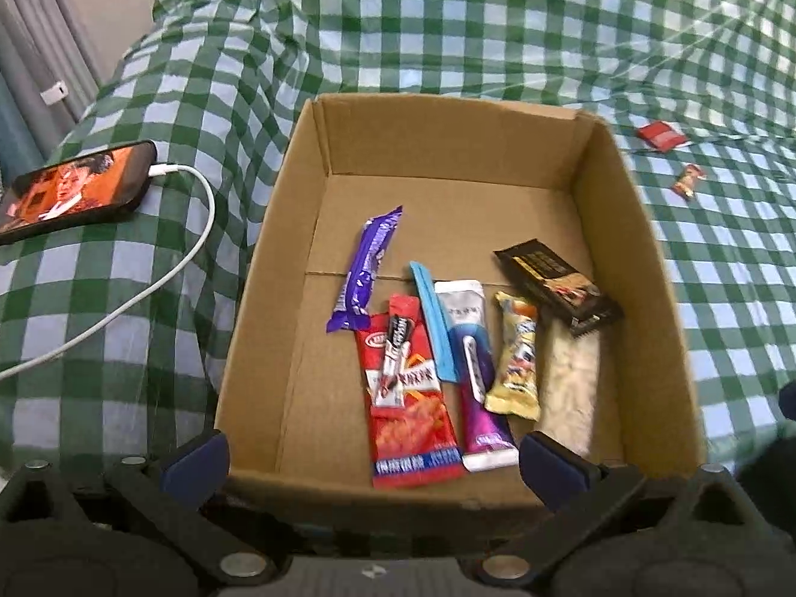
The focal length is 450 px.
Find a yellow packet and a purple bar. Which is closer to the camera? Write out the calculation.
Yellow packet: pixel (516, 363), depth ≈ 30.8 cm
Purple bar: pixel (366, 270), depth ≈ 36.2 cm
Compare the depths: 30.8 < 36.2
Closer: yellow packet
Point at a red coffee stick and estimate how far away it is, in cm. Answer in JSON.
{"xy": [397, 357], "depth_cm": 33.3}
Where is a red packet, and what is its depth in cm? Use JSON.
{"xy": [414, 429], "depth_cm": 31.3}
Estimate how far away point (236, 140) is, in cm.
41.6
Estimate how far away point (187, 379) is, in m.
0.302
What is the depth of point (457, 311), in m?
0.360
